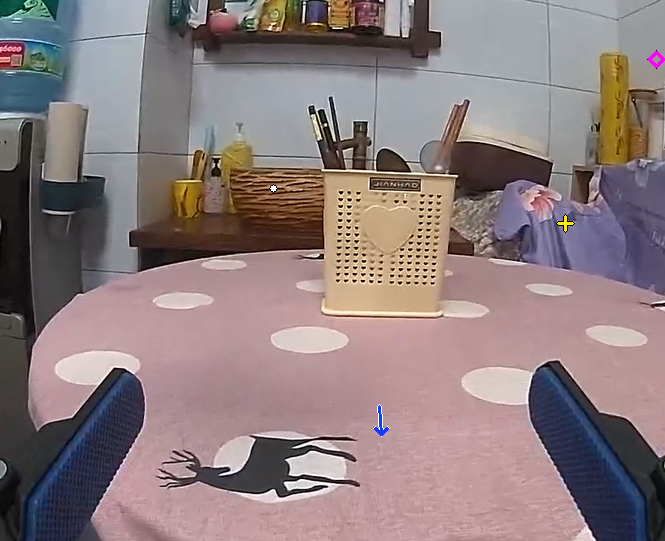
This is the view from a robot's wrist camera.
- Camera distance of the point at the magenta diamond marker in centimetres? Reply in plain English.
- Somewhere near 115.7 cm.
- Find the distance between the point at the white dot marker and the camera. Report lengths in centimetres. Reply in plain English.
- The camera is 106.9 cm from the point at the white dot marker.
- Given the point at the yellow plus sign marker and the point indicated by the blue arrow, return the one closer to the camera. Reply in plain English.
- It's the point indicated by the blue arrow.
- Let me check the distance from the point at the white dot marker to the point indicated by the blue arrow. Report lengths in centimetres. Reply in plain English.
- Approximately 85.2 cm.
